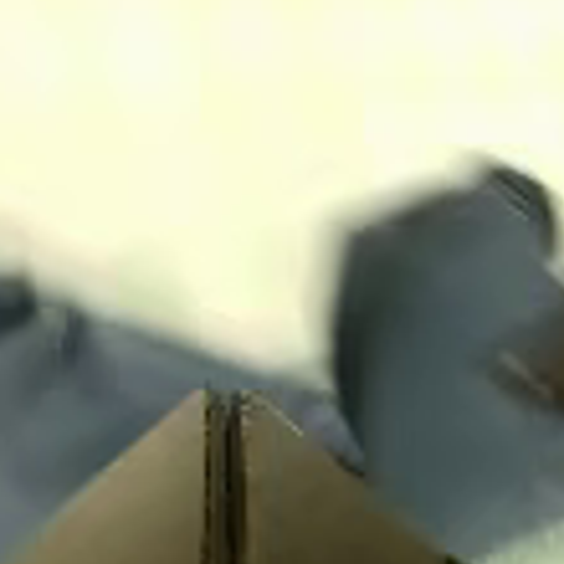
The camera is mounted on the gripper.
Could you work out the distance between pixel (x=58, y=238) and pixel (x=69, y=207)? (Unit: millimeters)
16 mm.
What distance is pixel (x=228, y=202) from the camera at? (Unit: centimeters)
61.1 cm.
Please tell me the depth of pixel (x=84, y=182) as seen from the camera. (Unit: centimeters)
56.1 cm.
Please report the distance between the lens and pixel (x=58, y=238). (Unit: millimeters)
546 mm.
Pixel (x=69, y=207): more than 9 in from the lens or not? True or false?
True.
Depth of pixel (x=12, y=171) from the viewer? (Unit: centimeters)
53.9 cm.
